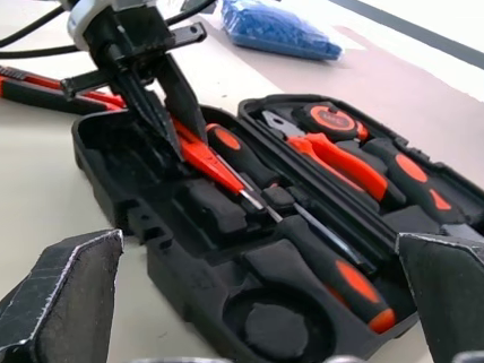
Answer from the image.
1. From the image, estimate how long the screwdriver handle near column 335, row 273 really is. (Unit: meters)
~0.090 meters
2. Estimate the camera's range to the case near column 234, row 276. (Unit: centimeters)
~25.0 centimeters
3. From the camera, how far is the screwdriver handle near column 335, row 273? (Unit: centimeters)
~25.4 centimeters
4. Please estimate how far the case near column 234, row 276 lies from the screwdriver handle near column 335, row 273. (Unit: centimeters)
~5.7 centimeters
